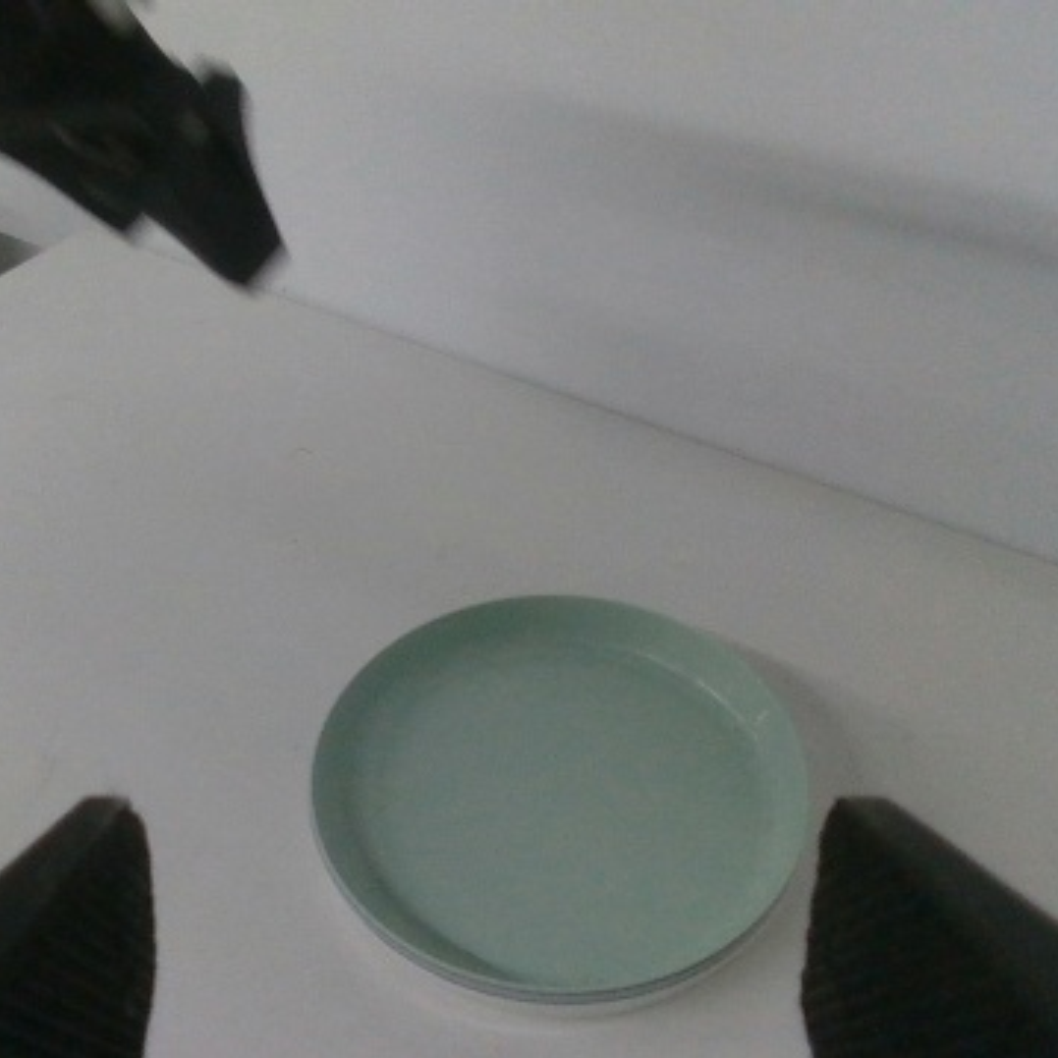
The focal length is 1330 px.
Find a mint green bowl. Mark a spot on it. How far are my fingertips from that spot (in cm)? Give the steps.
Where the fingertips would meet: pixel (490, 884), depth ≈ 11.9 cm
Mint green bowl: pixel (564, 779), depth ≈ 52.1 cm
Forward = object depth − fingertip depth = 52.1 − 11.9 = 40.2 cm
Right of the fingertips ≈ 5.1 cm
Down from the fingertips ≈ 6.6 cm
Straight-line distance = √(forward² + right² + down²) = √(40.2² + 5.1² + 6.6²) = 41.1 cm
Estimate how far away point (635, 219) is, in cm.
65.1
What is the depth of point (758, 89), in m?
0.579
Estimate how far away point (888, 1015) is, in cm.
10.1
